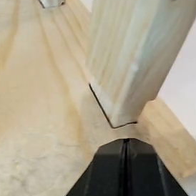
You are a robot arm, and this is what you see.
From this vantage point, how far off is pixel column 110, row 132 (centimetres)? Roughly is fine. Approx. 11 centimetres
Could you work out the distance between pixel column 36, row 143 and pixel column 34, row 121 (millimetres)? Approx. 14 millimetres
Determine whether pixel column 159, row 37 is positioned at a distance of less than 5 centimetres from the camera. Nope
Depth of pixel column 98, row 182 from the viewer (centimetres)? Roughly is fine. Approx. 6 centimetres
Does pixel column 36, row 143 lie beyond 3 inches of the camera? Yep
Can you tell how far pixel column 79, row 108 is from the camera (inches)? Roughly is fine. Approx. 5 inches
